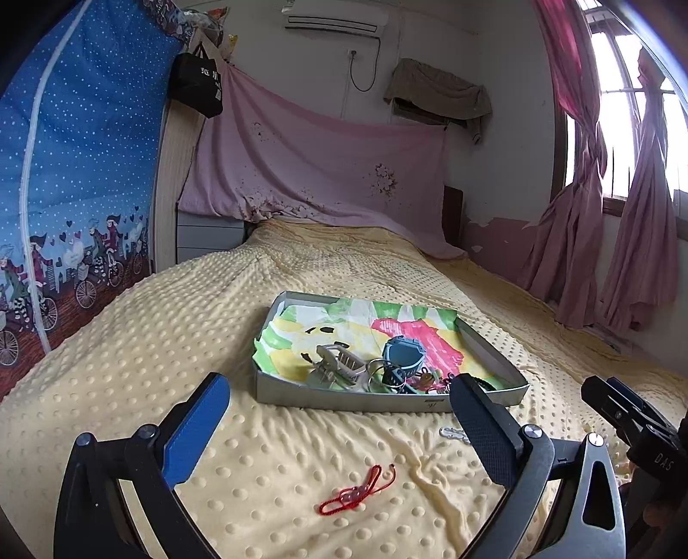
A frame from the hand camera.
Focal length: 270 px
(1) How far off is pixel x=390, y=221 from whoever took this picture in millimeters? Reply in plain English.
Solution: The distance between the lens and pixel x=390, y=221 is 1429 mm.
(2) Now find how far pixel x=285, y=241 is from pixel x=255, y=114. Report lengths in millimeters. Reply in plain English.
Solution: Between pixel x=255, y=114 and pixel x=285, y=241, the distance is 1105 mm.
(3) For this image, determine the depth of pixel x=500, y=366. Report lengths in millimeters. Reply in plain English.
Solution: The depth of pixel x=500, y=366 is 355 mm.
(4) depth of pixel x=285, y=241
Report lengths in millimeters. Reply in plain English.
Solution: From the viewpoint of this photo, pixel x=285, y=241 is 1068 mm away.
